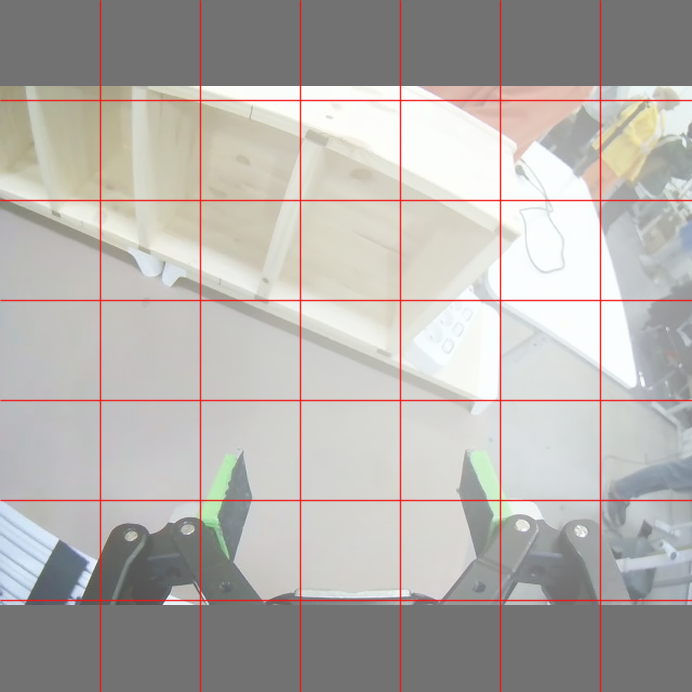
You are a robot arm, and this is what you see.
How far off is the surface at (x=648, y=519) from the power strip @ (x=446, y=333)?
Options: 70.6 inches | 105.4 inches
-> 105.4 inches
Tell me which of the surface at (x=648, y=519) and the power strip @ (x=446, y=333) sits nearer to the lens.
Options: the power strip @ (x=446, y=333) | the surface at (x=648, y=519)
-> the power strip @ (x=446, y=333)
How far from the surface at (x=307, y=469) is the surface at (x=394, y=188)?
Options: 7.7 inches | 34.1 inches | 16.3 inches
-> 16.3 inches
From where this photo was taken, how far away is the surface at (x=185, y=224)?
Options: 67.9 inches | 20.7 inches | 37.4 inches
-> 20.7 inches
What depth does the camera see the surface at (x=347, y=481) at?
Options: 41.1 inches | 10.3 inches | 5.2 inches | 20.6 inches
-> 20.6 inches
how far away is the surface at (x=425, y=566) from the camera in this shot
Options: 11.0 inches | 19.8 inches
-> 19.8 inches
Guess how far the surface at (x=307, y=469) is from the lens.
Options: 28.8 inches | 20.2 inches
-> 20.2 inches
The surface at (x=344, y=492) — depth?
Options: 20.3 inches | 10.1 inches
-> 20.3 inches
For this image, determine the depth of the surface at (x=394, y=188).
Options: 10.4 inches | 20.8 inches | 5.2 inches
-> 20.8 inches
